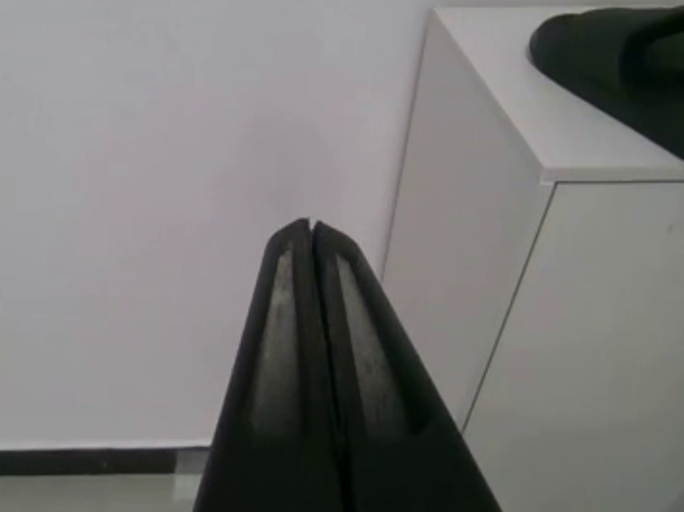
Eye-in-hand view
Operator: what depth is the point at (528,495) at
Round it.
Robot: 57 cm
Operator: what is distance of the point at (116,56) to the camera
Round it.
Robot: 51 cm
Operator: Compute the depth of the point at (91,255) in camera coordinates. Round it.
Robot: 63 cm
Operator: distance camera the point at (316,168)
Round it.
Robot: 61 cm
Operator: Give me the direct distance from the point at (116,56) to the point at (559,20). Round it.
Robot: 34 cm
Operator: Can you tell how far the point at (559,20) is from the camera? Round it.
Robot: 44 cm
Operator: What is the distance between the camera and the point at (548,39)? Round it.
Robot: 43 cm
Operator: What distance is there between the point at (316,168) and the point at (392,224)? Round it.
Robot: 11 cm
